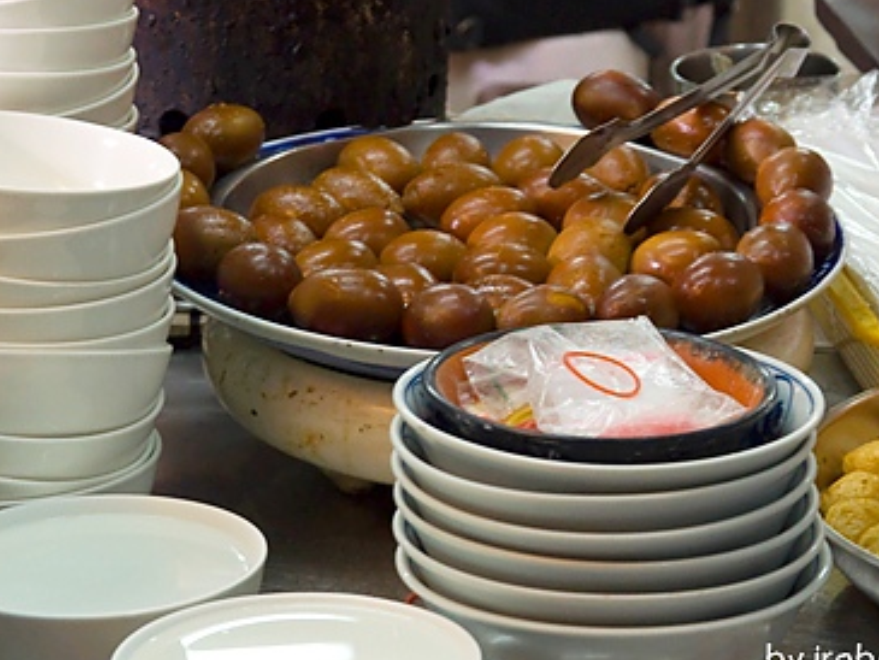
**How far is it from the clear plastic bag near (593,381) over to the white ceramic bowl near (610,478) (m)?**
About 0.06m

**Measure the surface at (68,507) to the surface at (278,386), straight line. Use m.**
About 0.14m

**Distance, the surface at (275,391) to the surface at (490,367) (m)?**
About 0.19m

